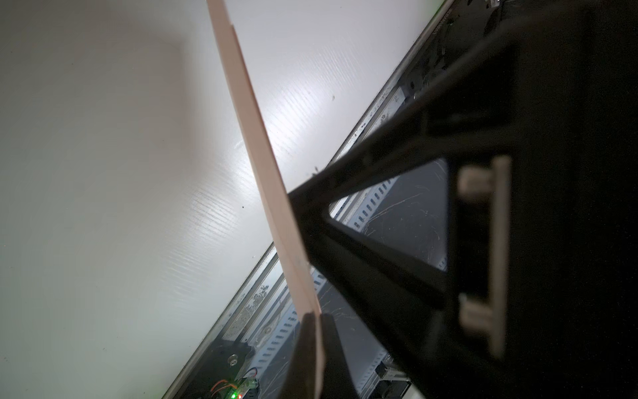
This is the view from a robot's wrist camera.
Figure out the depth difference between pixel (93, 115) and the closer pixel (550, 79) Around 13.2 cm, I think.
Between pixel (59, 24) and pixel (194, 95), what's the distance? It's about 8.2 cm.
I want to know how far pixel (93, 115) is from pixel (370, 143). Best guess: 21.4 cm.
Is it pixel (370, 143) or pixel (194, 95) that's farther from the camera? My answer is pixel (194, 95).
